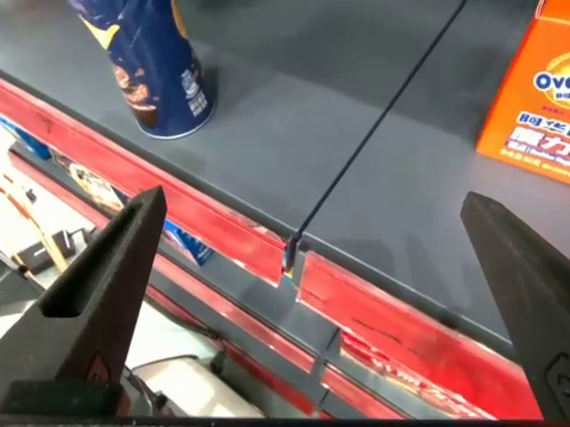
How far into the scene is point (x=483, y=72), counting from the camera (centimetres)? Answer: 30.4 centimetres
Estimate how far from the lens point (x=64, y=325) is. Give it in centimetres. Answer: 7.4 centimetres
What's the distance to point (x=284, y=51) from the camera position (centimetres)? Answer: 34.8 centimetres
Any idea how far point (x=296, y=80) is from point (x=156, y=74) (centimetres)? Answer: 11.8 centimetres
